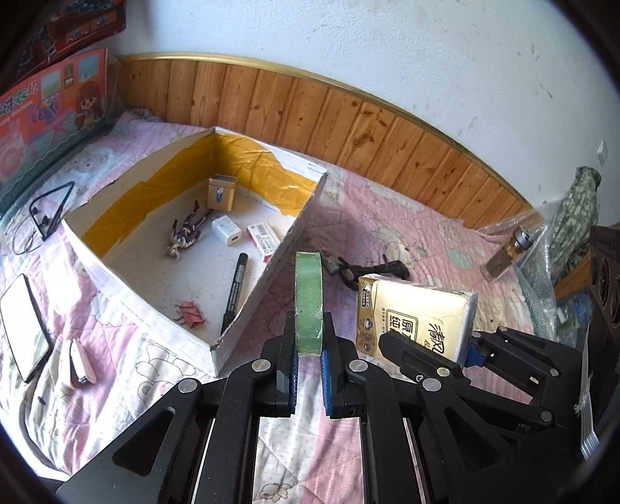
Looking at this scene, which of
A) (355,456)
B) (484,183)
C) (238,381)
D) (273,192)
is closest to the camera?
(238,381)

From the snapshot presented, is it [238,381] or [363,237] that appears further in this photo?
[363,237]

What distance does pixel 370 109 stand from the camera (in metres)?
0.475

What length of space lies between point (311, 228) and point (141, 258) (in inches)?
11.11

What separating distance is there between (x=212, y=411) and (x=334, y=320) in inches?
10.52

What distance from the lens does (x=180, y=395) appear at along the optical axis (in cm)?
5.9

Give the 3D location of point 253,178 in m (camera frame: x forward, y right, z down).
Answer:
(0.383, -0.089, -0.140)

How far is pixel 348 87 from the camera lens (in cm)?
44.4

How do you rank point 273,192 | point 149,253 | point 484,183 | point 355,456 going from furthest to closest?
1. point 484,183
2. point 273,192
3. point 149,253
4. point 355,456

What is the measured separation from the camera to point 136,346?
0.672ft

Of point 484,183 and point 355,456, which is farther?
point 484,183

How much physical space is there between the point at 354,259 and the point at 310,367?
204mm

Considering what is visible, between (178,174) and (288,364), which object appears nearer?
(288,364)

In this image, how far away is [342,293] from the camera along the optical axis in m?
0.350

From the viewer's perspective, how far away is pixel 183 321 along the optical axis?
246 millimetres

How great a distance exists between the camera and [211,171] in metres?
0.391

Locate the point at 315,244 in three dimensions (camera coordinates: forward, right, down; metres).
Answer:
(0.396, 0.015, -0.028)

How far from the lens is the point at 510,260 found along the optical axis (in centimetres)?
44.6

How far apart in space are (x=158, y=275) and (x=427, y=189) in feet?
2.217

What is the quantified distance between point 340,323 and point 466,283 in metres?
0.347

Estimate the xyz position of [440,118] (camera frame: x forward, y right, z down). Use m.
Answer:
(0.452, 0.336, -0.359)

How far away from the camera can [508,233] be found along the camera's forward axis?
61.3 centimetres

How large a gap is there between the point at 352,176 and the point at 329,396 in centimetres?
58.9
